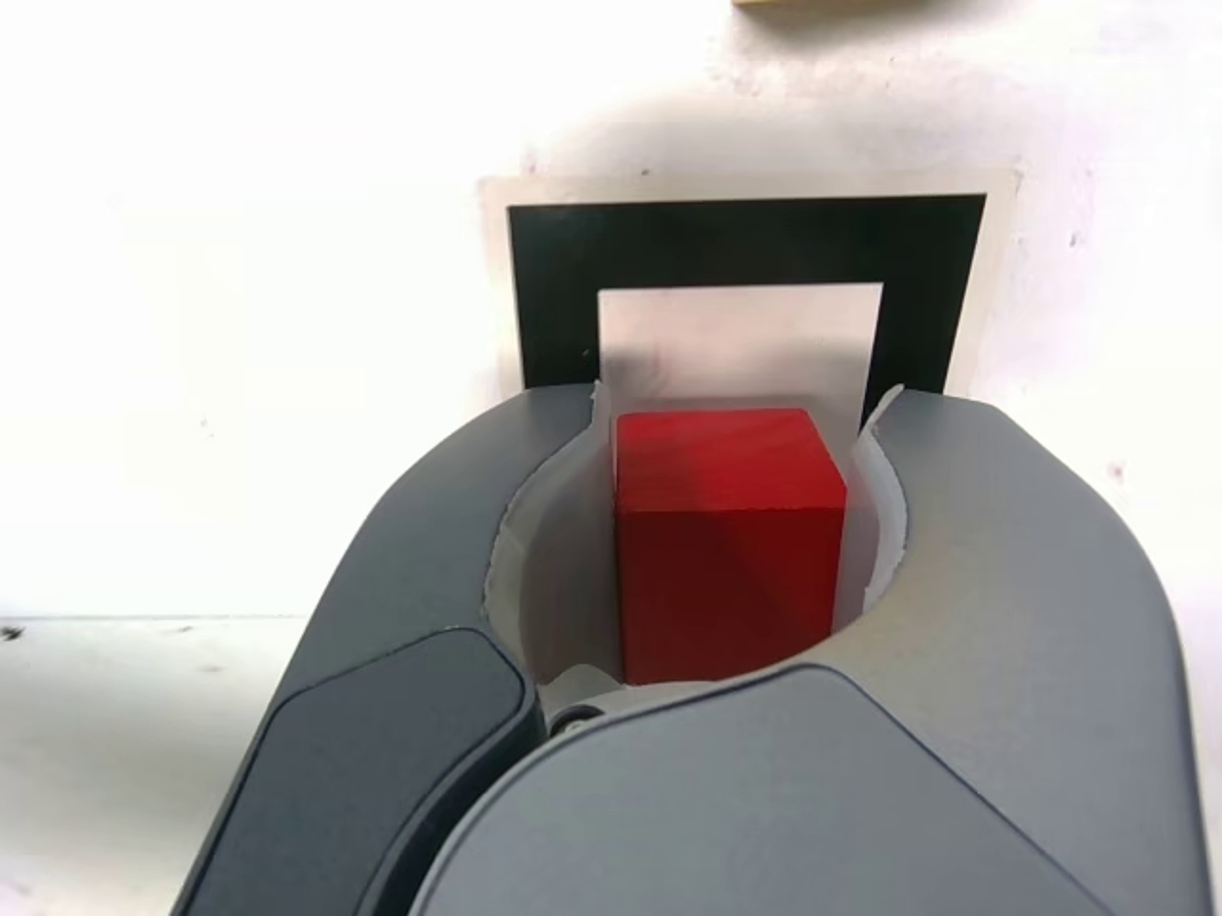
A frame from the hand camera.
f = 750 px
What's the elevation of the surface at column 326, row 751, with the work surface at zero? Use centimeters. 11.4 cm
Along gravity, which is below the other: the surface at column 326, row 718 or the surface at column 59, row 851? the surface at column 59, row 851
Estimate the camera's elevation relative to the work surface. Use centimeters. 15.6 cm
